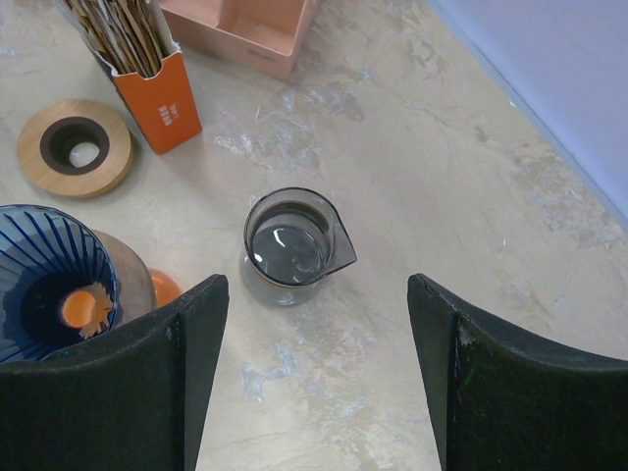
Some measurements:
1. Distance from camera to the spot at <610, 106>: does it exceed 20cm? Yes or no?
Yes
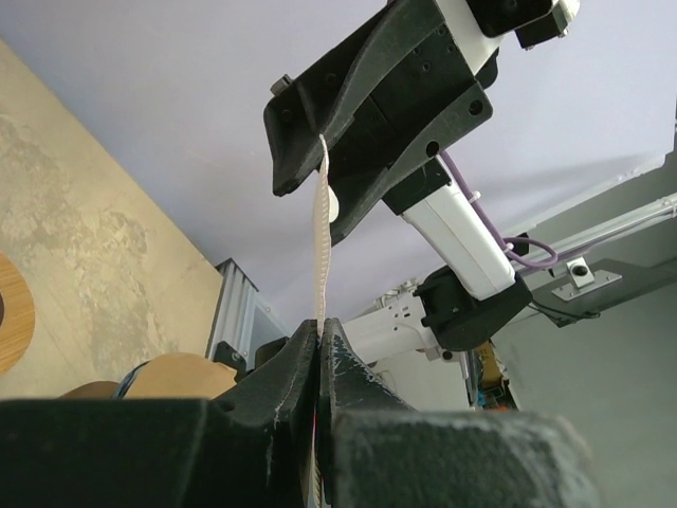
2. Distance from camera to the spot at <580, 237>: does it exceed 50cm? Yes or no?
Yes
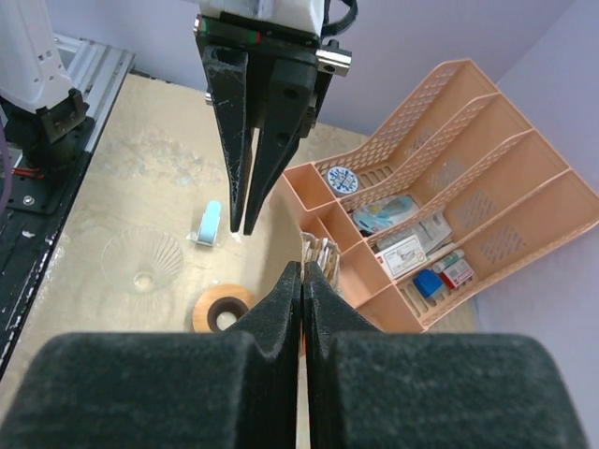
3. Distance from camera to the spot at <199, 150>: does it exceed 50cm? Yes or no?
Yes
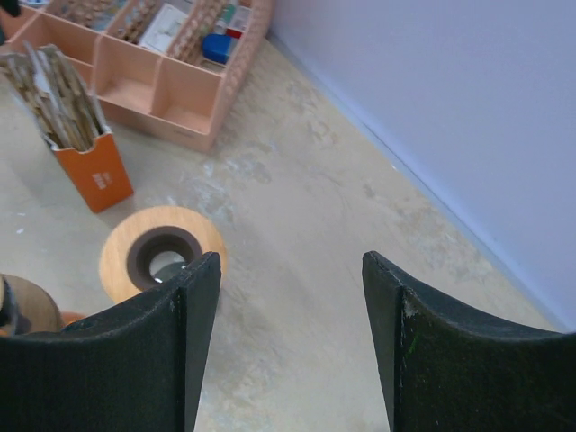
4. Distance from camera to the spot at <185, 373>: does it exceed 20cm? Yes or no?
No
